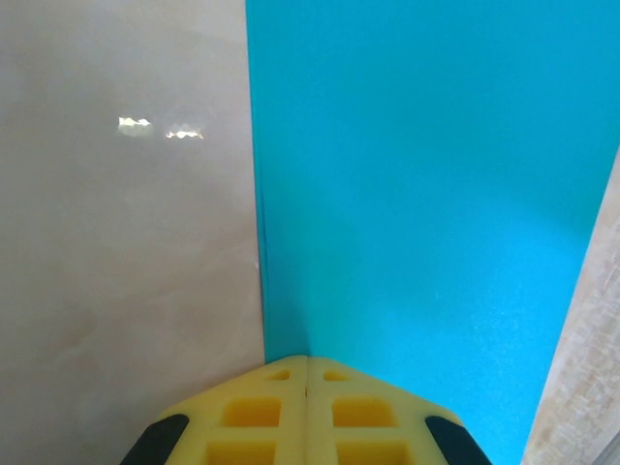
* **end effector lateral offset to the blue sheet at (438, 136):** right: 0.032 metres
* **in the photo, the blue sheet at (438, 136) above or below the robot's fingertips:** above
